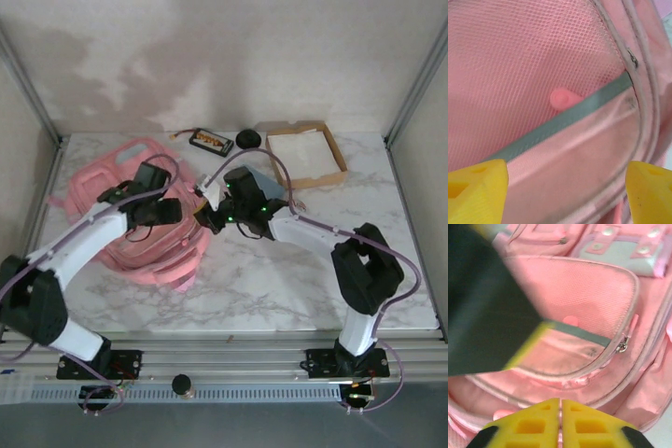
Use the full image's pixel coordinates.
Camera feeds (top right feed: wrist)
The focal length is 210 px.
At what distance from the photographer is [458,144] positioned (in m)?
0.130

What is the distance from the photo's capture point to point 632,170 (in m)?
0.087

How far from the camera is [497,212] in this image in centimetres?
8.5

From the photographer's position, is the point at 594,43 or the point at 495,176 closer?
the point at 495,176

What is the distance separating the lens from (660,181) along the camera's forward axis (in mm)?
71

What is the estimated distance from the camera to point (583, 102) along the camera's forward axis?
12.3cm

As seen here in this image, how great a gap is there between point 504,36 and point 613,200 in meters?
0.122

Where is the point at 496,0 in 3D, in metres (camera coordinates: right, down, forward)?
(-0.036, -0.064, 0.116)

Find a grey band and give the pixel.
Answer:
(555,126)

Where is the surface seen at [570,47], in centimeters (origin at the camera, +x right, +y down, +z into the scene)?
(0.7, -4.0, 12.5)

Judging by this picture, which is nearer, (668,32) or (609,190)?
(609,190)

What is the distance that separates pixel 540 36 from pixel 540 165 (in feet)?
0.259

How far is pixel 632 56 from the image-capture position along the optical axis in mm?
134

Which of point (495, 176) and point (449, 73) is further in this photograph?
point (449, 73)

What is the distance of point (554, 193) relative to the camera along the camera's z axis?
130mm

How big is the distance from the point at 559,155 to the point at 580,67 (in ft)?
0.185

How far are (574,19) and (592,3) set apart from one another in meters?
0.014

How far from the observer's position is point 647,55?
14.4cm
